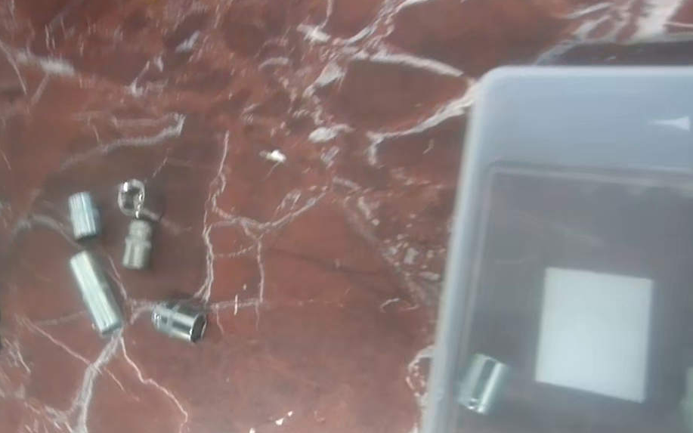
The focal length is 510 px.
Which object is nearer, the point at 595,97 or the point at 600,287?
the point at 595,97

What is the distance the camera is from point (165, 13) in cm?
31.9

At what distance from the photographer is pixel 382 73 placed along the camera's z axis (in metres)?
0.287

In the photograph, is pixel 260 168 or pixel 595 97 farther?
pixel 260 168

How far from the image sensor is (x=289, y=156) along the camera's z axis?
0.284 metres

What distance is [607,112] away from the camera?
0.215 meters

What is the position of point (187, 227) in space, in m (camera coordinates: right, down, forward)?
(-0.092, 0.006, 0.284)

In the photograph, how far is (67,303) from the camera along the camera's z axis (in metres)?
0.284

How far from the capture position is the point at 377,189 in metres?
0.274

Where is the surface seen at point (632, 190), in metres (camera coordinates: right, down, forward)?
(0.111, -0.009, 0.258)

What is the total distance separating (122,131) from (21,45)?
12.3 centimetres

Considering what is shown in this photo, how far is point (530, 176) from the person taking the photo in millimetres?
264

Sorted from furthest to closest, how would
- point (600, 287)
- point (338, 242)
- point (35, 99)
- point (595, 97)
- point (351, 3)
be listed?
1. point (35, 99)
2. point (351, 3)
3. point (338, 242)
4. point (600, 287)
5. point (595, 97)

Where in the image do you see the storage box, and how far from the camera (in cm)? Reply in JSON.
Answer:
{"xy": [617, 122], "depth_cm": 22.1}

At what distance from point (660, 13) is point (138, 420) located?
1.002 feet

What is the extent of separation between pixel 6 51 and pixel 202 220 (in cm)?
21.5

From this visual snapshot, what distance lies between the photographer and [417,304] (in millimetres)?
259

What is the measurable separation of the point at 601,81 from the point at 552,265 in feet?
0.266
